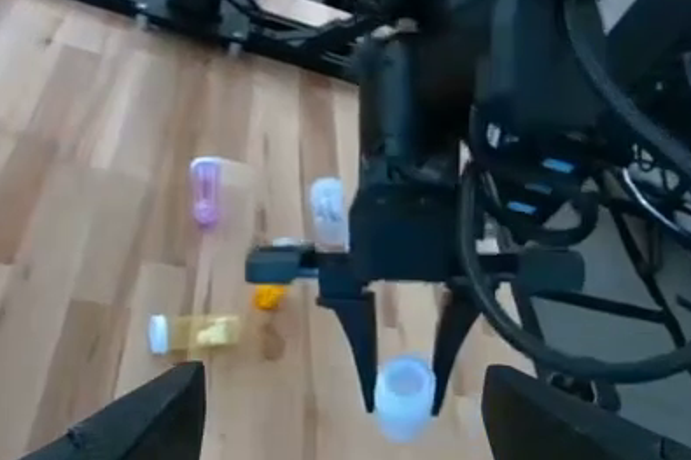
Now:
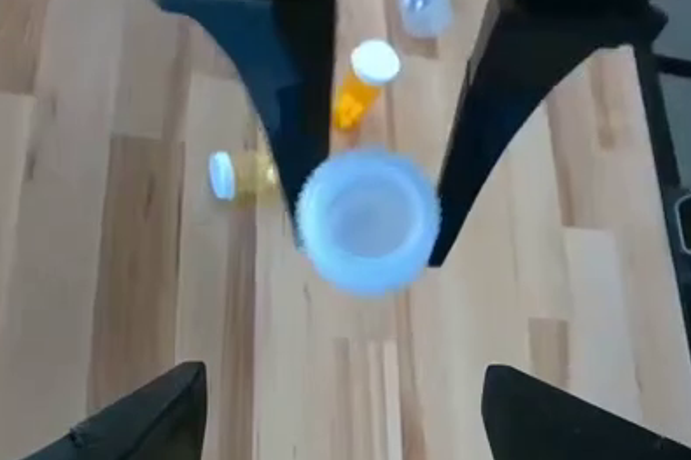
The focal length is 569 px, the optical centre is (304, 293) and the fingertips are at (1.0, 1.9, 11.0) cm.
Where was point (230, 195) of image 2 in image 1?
[163, 350]
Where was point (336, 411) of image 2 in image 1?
out of view
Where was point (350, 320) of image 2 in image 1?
out of view
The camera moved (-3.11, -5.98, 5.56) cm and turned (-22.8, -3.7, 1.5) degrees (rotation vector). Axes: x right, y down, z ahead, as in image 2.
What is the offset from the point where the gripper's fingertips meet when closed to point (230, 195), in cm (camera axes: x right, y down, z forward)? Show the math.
Same point in image 1: (163, 350)
Lens distortion: small
With the camera's turn undone = (163, 350) rotated by (22.8, 3.7, -1.5) degrees = (196, 122)
Shift in y = 122 − 195 = -73 px
Pixels from centre = 122 − 293 = -171 px
Depth = (focal length × move down − pixels from centre × move ahead) / shift = (569 × (-5.98) − (-171) × 5.56) / (-73) = (-3402.62 − (-950.76)) / (-73) = -2451.86 / (-73) = 33.6 cm
Right of the camera = (x − centre x) × depth / focal length = (230 − 304) × 33.6 / 569 = -4.4 cm
Down from the camera = (y − centre y) × depth / focal length = (195 − 293) × 33.6 / 569 = -5.8 cm
Offset = (right, down, depth) − fingertips = (-4.4, -5.8, 33.6) − (1.0, 1.9, 11.0) = (-5.4, -7.7, 22.6) cm
Between the fingers? no
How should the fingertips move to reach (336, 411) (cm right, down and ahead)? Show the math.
Same point in image 1: out of view, so can't triangulate
Depth ≈ 34.1 cm
Right of the camera = (x − centre x) × depth / focal length = (336 − 304) × 34.1 / 569 = 1.9 cm
Down from the camera = (y − centre y) × depth / focal length = (411 − 293) × 34.1 / 569 = 7.1 cm
Offset = (right, down, depth) − fingertips = (1.9, 7.1, 34.1) − (1.0, 1.9, 11.0) = (0.9, 5.2, 23.1) cm
Between the fingers? no
